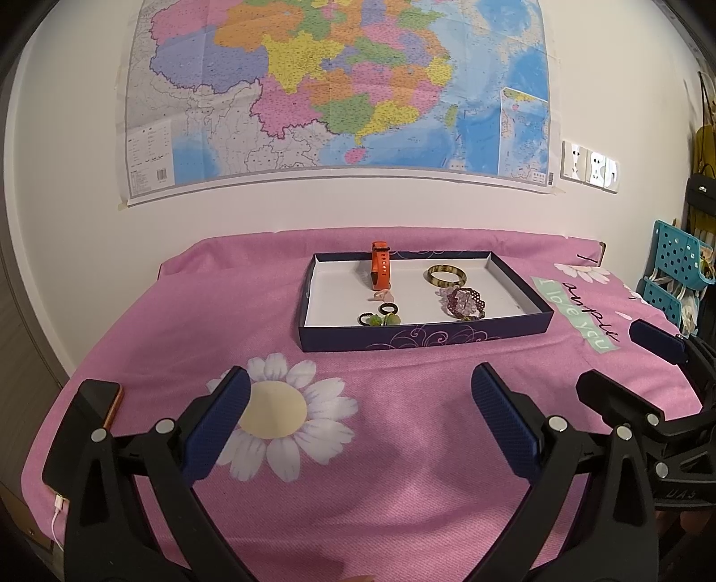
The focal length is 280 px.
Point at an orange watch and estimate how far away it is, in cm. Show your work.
Pixel: (381, 259)
Edges: (379, 241), (381, 290)
Size in the image = √((381 − 379)² + (290 − 241)²) = 49 px
True size ≈ 6.5 cm
Distance from the camera = focal length × true size / size in the image = 280 × 6.5 / 49 = 37.1 cm
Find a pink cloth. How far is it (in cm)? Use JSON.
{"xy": [414, 500], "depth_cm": 13.9}
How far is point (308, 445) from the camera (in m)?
0.179
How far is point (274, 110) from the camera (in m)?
0.385
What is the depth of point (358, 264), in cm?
42.6
